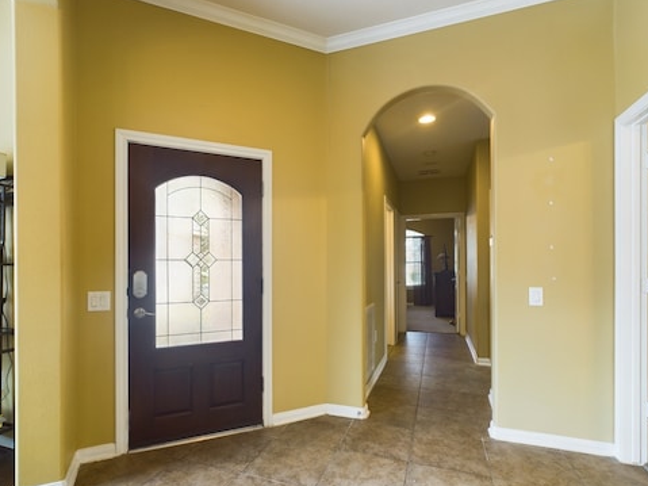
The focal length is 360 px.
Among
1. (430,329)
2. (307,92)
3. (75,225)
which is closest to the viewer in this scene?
(75,225)

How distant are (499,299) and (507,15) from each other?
2.01 metres

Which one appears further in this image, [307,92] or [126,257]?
[307,92]

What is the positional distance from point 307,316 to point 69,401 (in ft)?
5.46

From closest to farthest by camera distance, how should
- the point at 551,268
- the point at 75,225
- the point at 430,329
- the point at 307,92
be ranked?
the point at 75,225
the point at 551,268
the point at 307,92
the point at 430,329

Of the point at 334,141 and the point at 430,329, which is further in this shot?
the point at 430,329

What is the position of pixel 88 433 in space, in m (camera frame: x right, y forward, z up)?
(-1.50, 2.20, -1.22)

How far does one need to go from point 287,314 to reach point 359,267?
70cm

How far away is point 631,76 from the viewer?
2.30m

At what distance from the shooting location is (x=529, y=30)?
264 centimetres

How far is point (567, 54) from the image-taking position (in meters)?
2.57

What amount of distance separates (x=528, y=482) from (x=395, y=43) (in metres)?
3.11

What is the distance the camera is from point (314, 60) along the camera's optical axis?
3065 mm

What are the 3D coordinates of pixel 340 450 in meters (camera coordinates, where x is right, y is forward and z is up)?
(0.10, 2.42, -1.41)

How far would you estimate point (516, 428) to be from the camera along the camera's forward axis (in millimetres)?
2564

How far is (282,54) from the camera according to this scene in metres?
2.94

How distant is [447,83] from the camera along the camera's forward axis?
280cm

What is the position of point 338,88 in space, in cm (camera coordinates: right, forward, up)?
(11, 307, 128)

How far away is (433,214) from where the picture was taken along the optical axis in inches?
266

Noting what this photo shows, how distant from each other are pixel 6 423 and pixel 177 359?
3.52ft

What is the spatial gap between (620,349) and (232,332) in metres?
2.57

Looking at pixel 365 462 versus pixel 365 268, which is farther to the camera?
pixel 365 268

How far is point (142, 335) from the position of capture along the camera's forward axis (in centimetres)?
235
